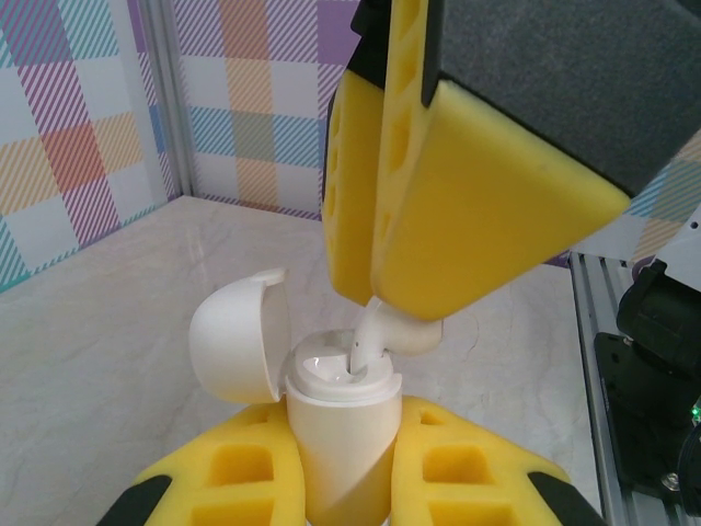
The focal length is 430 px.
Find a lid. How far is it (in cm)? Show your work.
Pixel: (239, 328)
Edges: (240, 281), (240, 402)
Size in the image = 402 - 281 = 121 px
Actual size ≈ 2.0 cm
Depth = focal length · actual size / size in the image = 430 · 2.0 / 121 = 7.1 cm
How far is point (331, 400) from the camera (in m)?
0.067
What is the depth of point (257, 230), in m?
0.728
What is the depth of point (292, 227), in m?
0.739
